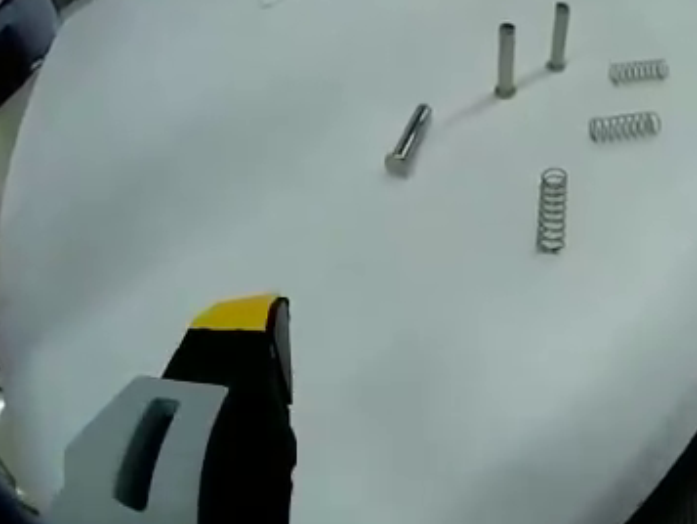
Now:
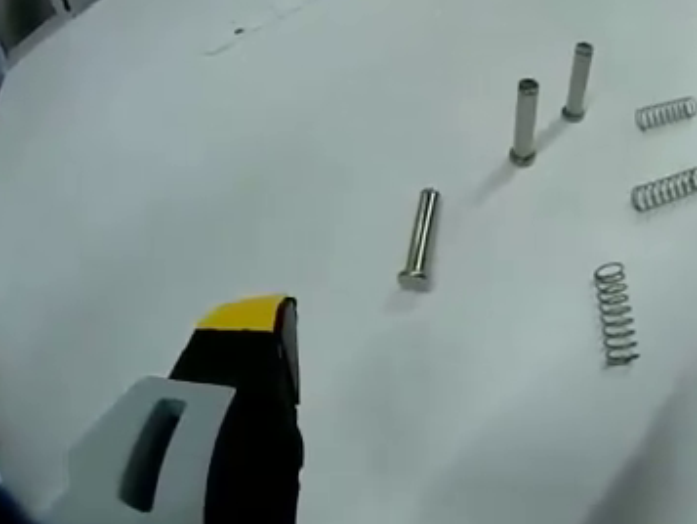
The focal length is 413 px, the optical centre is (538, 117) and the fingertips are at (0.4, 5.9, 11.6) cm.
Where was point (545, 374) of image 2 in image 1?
[486, 249]
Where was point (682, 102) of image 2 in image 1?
[654, 63]
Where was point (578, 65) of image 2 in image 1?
[559, 22]
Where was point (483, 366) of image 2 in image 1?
[438, 235]
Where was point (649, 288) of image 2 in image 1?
[587, 199]
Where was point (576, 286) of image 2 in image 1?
[527, 190]
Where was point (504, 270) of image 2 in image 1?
[471, 169]
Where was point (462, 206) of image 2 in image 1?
[448, 121]
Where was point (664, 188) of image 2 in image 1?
[618, 124]
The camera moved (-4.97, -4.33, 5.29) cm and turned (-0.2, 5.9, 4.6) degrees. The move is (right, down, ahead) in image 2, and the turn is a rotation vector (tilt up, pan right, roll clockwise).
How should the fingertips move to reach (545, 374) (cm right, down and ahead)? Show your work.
Match in image 1: (486, 249)
Lens distortion: too large to triangulate
Estimated depth ≈ 16.3 cm
Right of the camera ≈ 0.3 cm
Down from the camera ≈ 11.8 cm
From the fingertips = (right, down, depth) - fingertips = (0.3, 11.8, 16.3) - (0.4, 5.9, 11.6) = (-0.1, 5.9, 4.7) cm
Would closing now pinch that exact spot? no
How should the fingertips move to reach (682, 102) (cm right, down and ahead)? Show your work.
Match in image 1: (654, 63)
Lens distortion: small
With the camera's turn undone = (654, 63) rotated by (0.2, -5.9, -4.6) degrees = (605, 56)
Shift in x = 605 - 682 = -77 px
Pixels from centre = 605 - 538 = 67 px
Depth = (focal length × move right - pixels from centre × move ahead) / shift = (413 × (-4.97) - 67 × 5.29) / (-77) = (-2052.61 - 354.43) / (-77) = -2407.04 / (-77) = 31.3 cm
Right of the camera ≈ 11.4 cm
Down from the camera ≈ -1.1 cm
From the fingertips = (right, down, depth) - fingertips = (11.4, -1.1, 31.3) - (0.4, 5.9, 11.6) = (11.0, -7.0, 19.7) cm
Would closing now pinch that exact spot? no
